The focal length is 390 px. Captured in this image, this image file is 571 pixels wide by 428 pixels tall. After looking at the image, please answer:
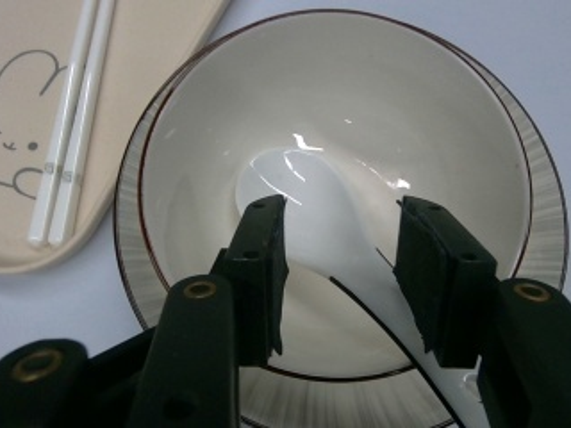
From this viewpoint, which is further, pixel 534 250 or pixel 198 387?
pixel 534 250

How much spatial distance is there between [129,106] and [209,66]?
0.09 metres

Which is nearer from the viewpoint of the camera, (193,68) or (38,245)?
(193,68)

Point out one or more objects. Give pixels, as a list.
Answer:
- striped plate (132, 198)

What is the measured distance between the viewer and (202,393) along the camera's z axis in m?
0.05

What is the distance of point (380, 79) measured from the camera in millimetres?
143

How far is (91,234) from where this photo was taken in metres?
0.18

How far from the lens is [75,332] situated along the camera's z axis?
0.17 meters

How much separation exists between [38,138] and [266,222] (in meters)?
0.16

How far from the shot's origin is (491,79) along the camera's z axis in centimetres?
17.2

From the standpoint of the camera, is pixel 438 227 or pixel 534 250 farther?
pixel 534 250

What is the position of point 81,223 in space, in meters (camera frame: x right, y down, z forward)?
(-0.092, 0.004, 0.179)

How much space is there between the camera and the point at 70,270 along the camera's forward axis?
0.578 ft

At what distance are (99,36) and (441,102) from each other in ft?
0.58

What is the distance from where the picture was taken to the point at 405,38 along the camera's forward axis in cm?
12.8

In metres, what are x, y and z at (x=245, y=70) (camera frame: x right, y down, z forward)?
(-0.014, -0.050, 0.135)

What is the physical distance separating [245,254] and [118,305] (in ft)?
0.39

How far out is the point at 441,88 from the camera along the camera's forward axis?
13.3 cm
